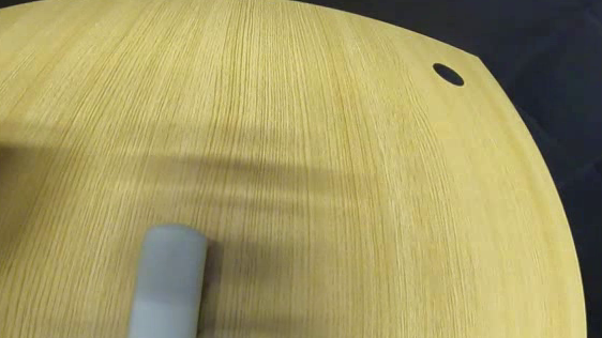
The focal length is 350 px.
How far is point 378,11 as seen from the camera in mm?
501

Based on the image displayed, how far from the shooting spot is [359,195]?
0.262m

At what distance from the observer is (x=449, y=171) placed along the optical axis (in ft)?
1.030

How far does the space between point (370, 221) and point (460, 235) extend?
0.294 ft

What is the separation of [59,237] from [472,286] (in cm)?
31.0

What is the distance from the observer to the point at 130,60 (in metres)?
0.307

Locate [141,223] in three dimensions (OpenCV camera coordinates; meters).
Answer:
(-0.101, 0.037, 0.199)

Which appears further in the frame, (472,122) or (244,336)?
(472,122)

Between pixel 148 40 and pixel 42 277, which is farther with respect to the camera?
pixel 148 40

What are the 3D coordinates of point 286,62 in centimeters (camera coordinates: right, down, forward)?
(-1.0, -13.2, 35.7)

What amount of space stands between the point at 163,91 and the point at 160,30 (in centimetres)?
13.9

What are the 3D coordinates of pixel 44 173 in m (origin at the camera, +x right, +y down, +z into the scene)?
(-0.185, -0.006, 0.202)

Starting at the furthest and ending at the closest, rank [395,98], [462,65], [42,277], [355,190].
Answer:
[462,65] → [395,98] → [355,190] → [42,277]

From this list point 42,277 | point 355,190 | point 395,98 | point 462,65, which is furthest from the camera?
point 462,65

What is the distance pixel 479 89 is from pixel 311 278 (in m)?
0.442

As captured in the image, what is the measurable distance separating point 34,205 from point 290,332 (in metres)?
0.200

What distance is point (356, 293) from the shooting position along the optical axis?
209 mm

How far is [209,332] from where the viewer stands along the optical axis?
0.552 feet

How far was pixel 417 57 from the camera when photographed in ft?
1.522

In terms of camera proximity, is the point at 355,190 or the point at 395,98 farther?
the point at 395,98

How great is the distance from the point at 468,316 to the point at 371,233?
11.0 cm

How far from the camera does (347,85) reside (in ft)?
1.169

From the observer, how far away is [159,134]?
9.87 inches
